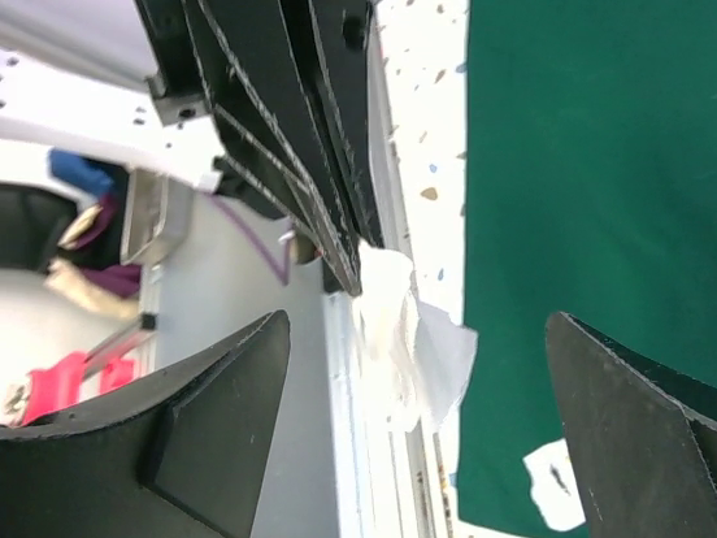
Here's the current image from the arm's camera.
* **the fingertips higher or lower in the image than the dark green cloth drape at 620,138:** lower
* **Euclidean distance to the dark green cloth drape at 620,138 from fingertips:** 26.9 centimeters
